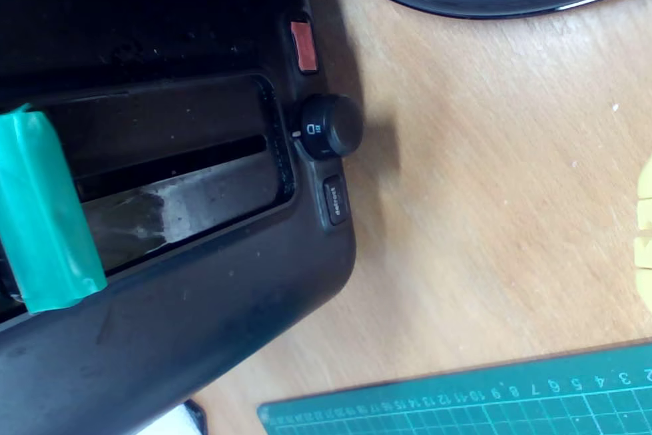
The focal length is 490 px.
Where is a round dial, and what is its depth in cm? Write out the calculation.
Location: (329, 126)
Edges: (330, 94), (330, 157)
Size in pixels = 157 − 94 = 63 px
Physical size ≈ 3.5 cm
Distance from the camera = focal length × physical size / size in pixels = 490 × 3.5 / 63 = 27.2 cm
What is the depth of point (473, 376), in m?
0.35
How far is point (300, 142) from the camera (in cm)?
28.6
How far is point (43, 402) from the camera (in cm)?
19.0
